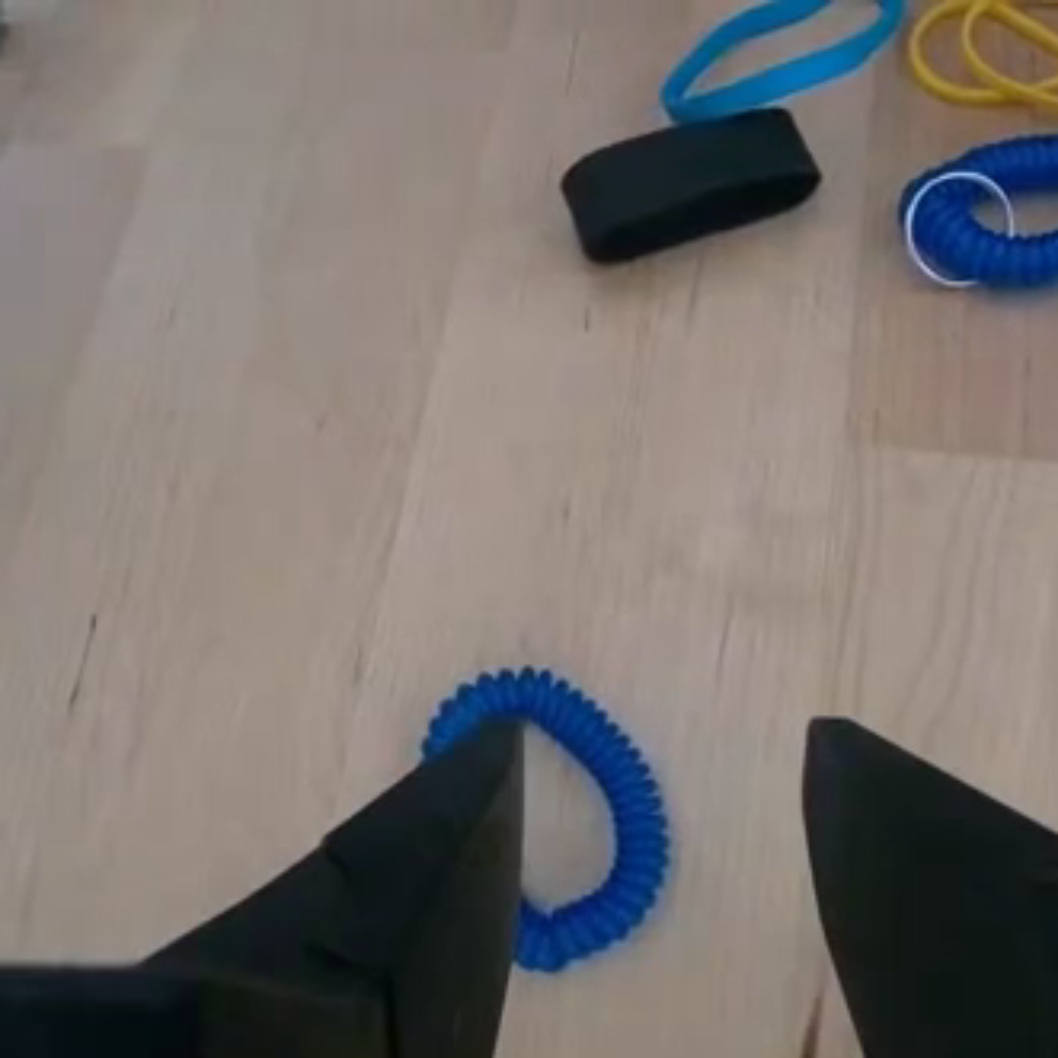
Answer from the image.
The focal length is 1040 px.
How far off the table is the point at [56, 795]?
It's 0.000 m up.
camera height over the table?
It's 0.206 m up.
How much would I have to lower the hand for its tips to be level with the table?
The drop is 0.096 m.
